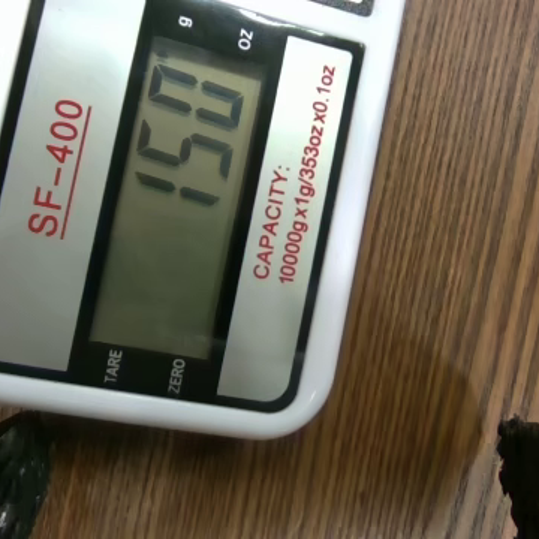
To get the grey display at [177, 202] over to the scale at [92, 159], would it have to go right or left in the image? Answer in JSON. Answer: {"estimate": "left"}
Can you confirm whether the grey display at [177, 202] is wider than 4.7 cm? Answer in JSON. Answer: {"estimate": false}
